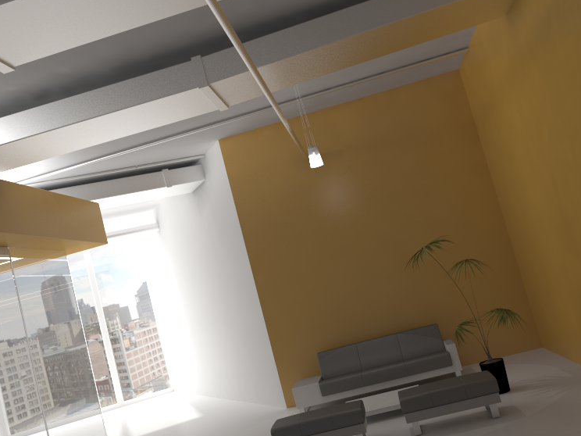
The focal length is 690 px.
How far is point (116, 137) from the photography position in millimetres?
8066

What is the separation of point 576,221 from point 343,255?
4.42 metres

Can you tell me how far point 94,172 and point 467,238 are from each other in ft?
20.1

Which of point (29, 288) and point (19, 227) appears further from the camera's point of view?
point (29, 288)

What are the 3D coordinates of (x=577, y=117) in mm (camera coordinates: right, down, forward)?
(2599, -910, 6380)

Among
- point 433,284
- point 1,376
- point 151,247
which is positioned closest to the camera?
point 1,376

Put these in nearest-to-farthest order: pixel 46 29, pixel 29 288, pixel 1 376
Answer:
pixel 46 29, pixel 1 376, pixel 29 288

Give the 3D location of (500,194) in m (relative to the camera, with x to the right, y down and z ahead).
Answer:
(3.17, -0.36, 10.62)

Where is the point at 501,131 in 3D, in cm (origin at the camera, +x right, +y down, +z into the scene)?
(283, -116, 941)

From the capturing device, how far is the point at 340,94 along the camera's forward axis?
35.3 ft

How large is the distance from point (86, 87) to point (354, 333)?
5.76m

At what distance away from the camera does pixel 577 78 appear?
611 centimetres

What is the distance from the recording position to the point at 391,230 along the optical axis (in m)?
11.0

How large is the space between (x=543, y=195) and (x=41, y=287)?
22.2 ft

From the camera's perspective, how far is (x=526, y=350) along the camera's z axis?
35.0ft

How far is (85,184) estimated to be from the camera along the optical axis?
12082 mm

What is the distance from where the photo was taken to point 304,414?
25.3 ft

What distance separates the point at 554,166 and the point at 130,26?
4.65 metres

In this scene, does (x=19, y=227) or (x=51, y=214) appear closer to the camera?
(x=19, y=227)

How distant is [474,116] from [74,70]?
642 cm

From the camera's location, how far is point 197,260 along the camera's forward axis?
45.7ft

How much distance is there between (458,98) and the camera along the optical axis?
11.1 m
